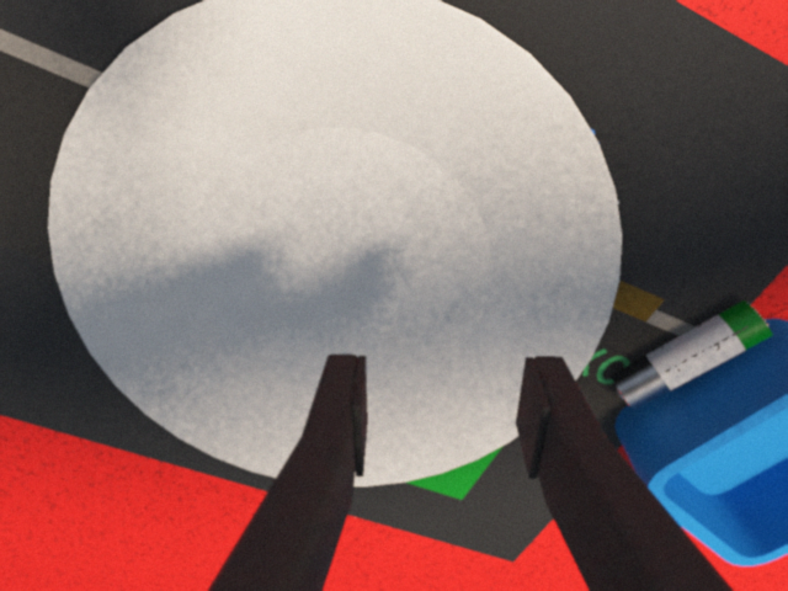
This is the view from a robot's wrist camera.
Find the gripper displacement, left-right and up-down in the camera view, that aligns it with the tray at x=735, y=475. (Unit: meters) right 0.171 meters / down 0.150 meters
How far is the battery laterally from where the fingertips are? (Unit: meters) right 0.116 meters
Which horizontal and vertical shift centers the end effector on the surface at x=389, y=117? (Unit: meters) left 0.014 meters / up 0.039 meters
Is the surface at x=161, y=539 located on the left relative to the gripper in this image? True or false? true
For a straight-on approach to the surface at x=203, y=550, what lateral and vertical repositioning does the gripper need first? (Unit: meters) left 0.129 meters / down 0.219 meters
distance from fingertips to the plate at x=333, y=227? (Unit: meters) approximately 0.110 meters
Looking at the wrist camera feed, what's the up/down separation between the surface at x=161, y=539 and the gripper's pointing line? (Unit: meters) down 0.208 meters
